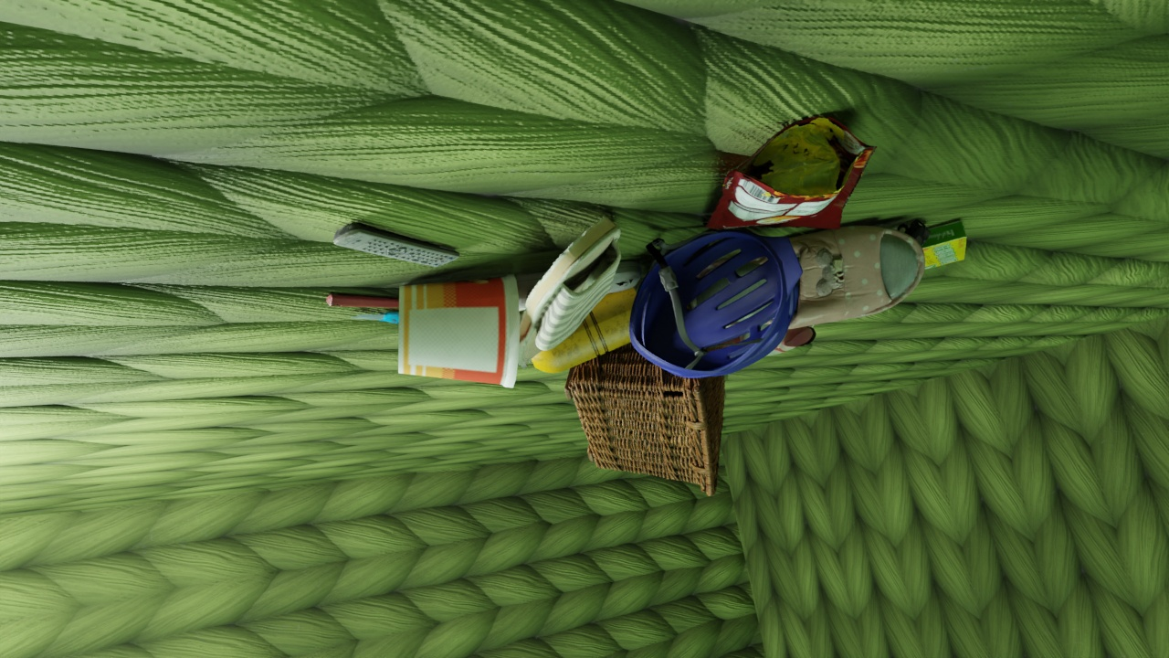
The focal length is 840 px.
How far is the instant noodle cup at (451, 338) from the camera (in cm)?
90.5
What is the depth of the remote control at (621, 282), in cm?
97.5
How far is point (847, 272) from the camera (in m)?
0.958
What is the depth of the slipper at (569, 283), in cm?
87.9
